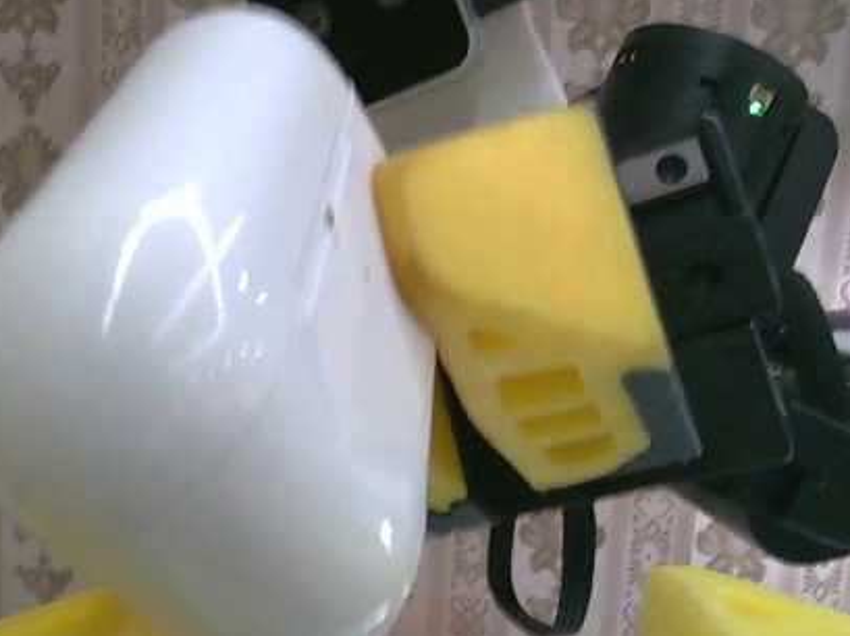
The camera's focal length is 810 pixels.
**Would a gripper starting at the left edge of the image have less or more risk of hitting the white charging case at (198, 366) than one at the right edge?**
more

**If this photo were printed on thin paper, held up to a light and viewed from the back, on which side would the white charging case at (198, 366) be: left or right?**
right

